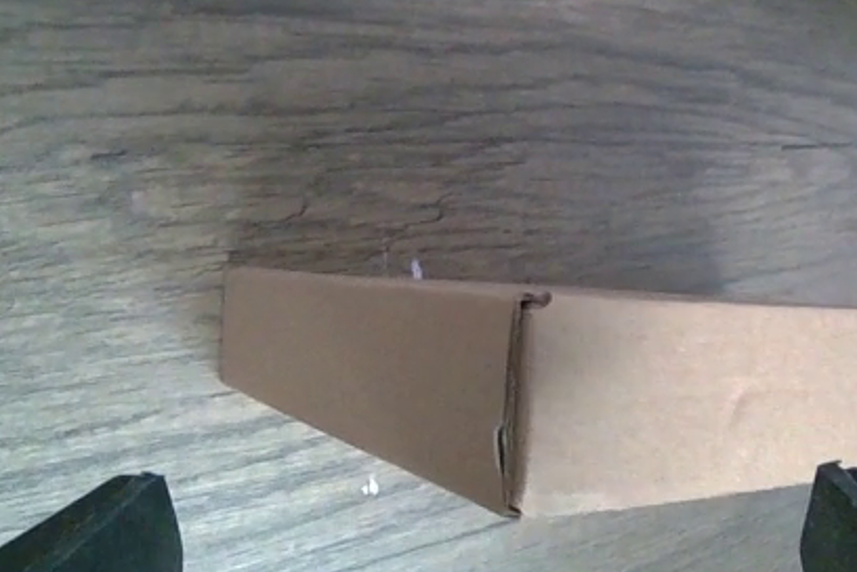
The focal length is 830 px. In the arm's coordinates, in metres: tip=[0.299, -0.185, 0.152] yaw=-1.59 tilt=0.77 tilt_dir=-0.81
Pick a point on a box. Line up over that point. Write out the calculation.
Box: pixel (536, 400)
Going straight down, the gripper lands at: (181, 390)
Offset right in the image ≈ 0.015 m
Offset up in the image ≈ 0.011 m
Image right, in the arm's axes = (cos(yaw), sin(yaw)) = (cos(-1.59), sin(-1.59)) = (-0.019, -1.000)
Image up, in the arm's axes = (-sin(yaw), cos(yaw)) = (1.000, -0.019)
Move = offset right × image right + offset up × image up = 0.015 × (-0.019, -1.000) + 0.011 × (1.000, -0.019) = (0.011, -0.015) m
Goal = tip + move = (0.299, -0.185) + (0.011, -0.015) = (0.310, -0.200) m
Length of the move = √(0.011² + (-0.015)²) = 0.019 m
Lined up already (within 0.02 m)? 0.019 < 0.02, so yes
